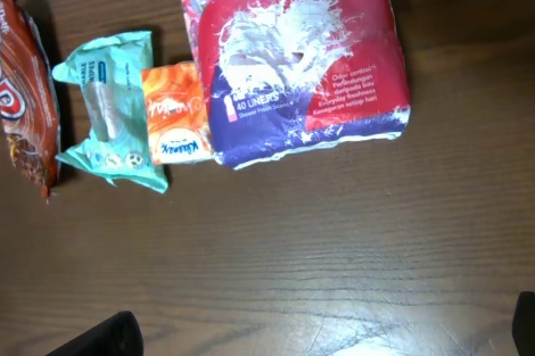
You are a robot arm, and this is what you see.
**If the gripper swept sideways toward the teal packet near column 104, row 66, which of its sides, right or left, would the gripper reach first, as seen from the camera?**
right

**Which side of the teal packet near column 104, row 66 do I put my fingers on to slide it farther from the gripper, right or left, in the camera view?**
right

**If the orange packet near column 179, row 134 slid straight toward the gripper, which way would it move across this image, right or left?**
right

